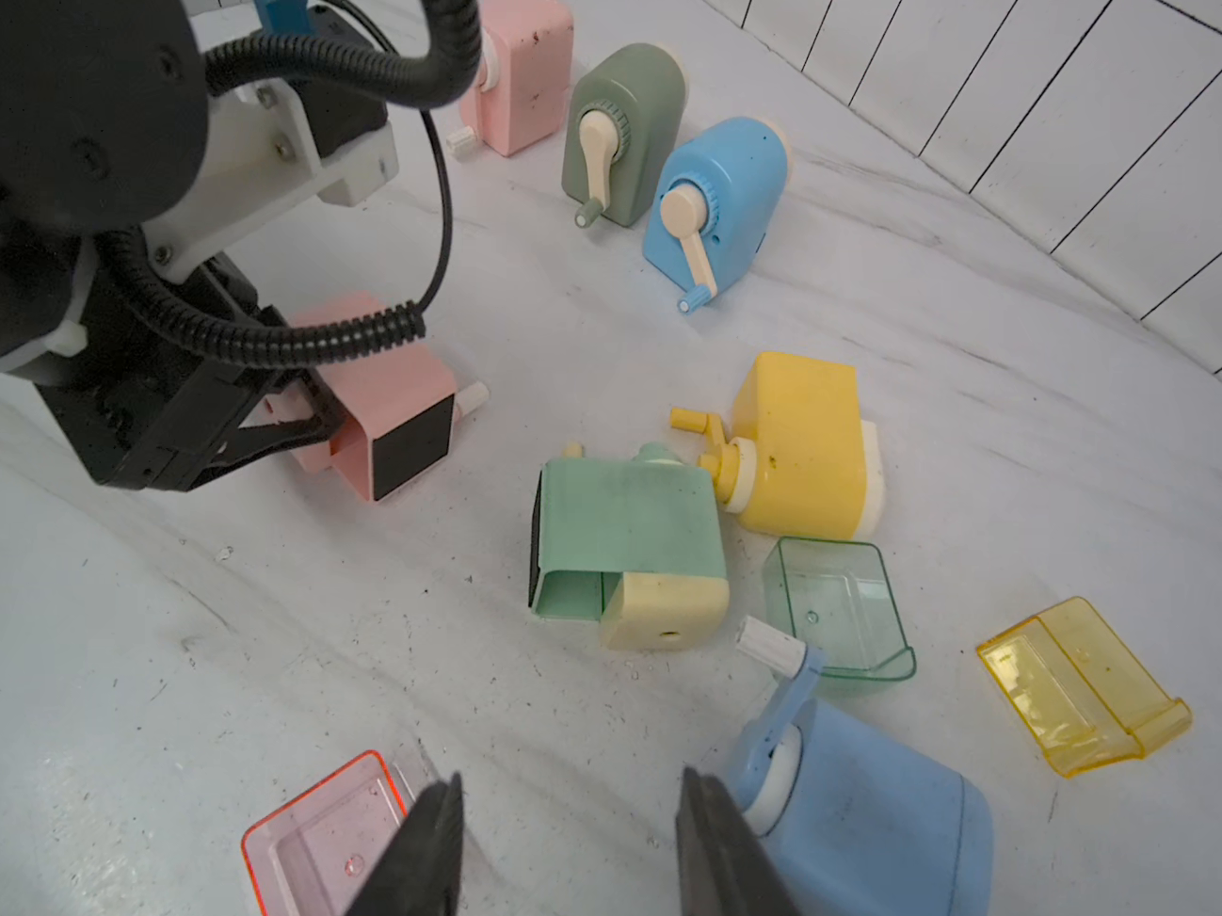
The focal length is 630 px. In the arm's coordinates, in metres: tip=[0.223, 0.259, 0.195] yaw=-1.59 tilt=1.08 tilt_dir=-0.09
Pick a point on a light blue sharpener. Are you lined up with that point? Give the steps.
Light blue sharpener: at (867, 841)
Where the gripper would land if it went straight down: (512, 884)
Offset right in the image ≈ 0.102 m
Offset up in the image ≈ 0.008 m
Image right, in the arm's axes = (cos(yaw), sin(yaw)) = (cos(-1.59), sin(-1.59)) = (-0.019, -1.000)
Image up, in the arm's axes = (-sin(yaw), cos(yaw)) = (1.000, -0.019)
Move = offset right × image right + offset up × image up = 0.102 × (-0.019, -1.000) + 0.008 × (1.000, -0.019) = (0.006, -0.102) m
Target = tip + move = (0.223, 0.259) + (0.006, -0.102) = (0.229, 0.157) m
Length of the move = √(0.006² + (-0.102)²) = 0.102 m
Lined up (within 0.02 m)? 0.102 ≥ 0.02, so no
